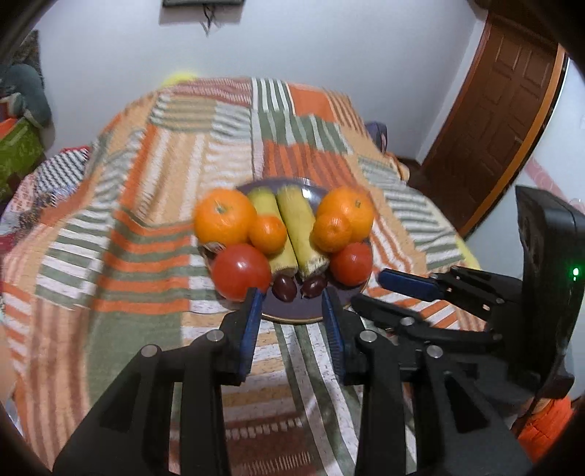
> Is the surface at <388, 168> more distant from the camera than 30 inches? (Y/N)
N
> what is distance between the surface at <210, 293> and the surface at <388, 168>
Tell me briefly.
About 18.2 inches, straight-line.
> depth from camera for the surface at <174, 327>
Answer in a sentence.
The camera is 6.6 inches from the surface at <174, 327>.
